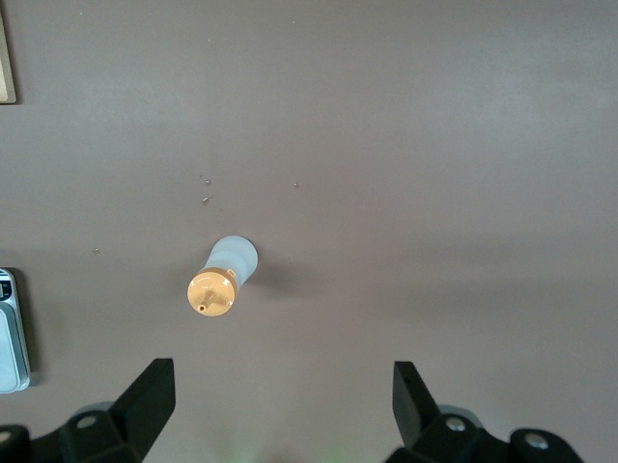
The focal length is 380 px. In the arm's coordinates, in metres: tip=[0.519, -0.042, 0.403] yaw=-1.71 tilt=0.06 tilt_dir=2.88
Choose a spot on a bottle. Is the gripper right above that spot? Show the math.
Bottle: pixel (230, 265)
Going straight down, the gripper lands at: (303, 226)
Error right in the picture ≈ -0.087 m
Error up in the picture ≈ -0.029 m
Picture right, in the arm's axes = (cos(yaw), sin(yaw)) = (cos(-1.71), sin(-1.71)) = (-0.139, -0.990)
Picture up, in the arm's axes = (-sin(yaw), cos(yaw)) = (0.990, -0.139)
Move = error right × picture right + error up × picture up = -0.087 × (-0.139, -0.990) + (-0.029) × (0.990, -0.139) = (-0.017, 0.090) m
New position = tip + move = (0.519, -0.042) + (-0.017, 0.090) = (0.502, 0.048) m
Length of the move = √((-0.017)² + 0.090²) = 0.092 m
Lined up (within 0.02 m)? 0.092 ≥ 0.02, so no
